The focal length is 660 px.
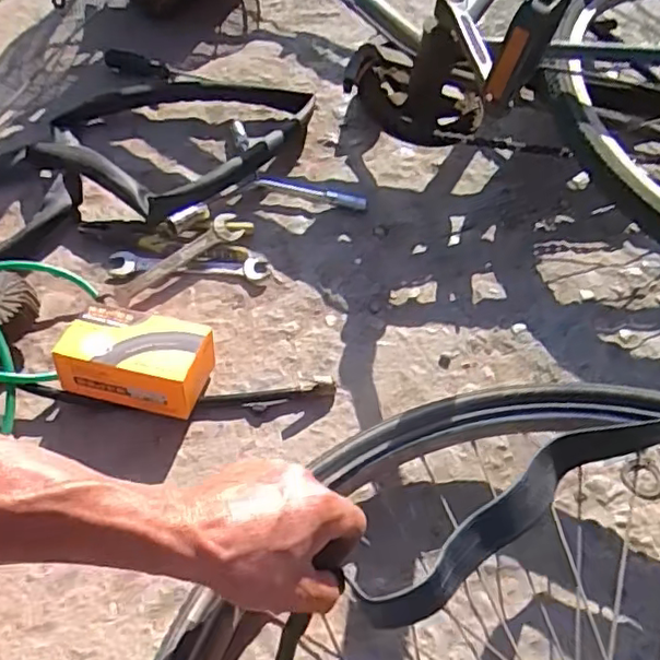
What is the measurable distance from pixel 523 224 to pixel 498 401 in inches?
13.21

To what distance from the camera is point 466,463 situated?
590 mm

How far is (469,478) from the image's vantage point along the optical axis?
587 millimetres

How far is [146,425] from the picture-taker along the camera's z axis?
59.6 cm

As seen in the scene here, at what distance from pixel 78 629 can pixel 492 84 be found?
546mm

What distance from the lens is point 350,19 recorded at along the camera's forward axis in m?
1.16

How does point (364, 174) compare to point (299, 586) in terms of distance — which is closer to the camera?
point (299, 586)

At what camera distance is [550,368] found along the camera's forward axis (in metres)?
0.66

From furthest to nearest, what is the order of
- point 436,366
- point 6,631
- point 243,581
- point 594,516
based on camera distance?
point 436,366
point 594,516
point 6,631
point 243,581

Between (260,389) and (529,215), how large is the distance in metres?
0.42

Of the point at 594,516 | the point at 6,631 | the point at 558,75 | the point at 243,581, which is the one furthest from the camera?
the point at 558,75

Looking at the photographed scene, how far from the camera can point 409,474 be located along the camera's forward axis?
582mm

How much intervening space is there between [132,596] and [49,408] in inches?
7.82

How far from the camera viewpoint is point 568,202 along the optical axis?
852 mm

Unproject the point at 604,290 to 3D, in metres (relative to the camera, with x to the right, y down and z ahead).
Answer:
(0.310, -0.045, 0.741)

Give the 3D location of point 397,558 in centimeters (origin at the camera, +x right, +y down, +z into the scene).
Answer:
(5.4, 18.3, 52.6)

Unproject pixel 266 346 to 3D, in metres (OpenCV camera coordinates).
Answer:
(-0.065, 0.017, 0.668)

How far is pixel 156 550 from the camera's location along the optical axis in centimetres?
35.6

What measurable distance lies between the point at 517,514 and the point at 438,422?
106 mm

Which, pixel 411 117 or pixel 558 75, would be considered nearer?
pixel 558 75

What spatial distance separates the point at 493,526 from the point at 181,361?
0.29 m

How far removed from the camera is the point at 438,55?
0.76 meters

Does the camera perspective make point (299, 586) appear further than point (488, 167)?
No
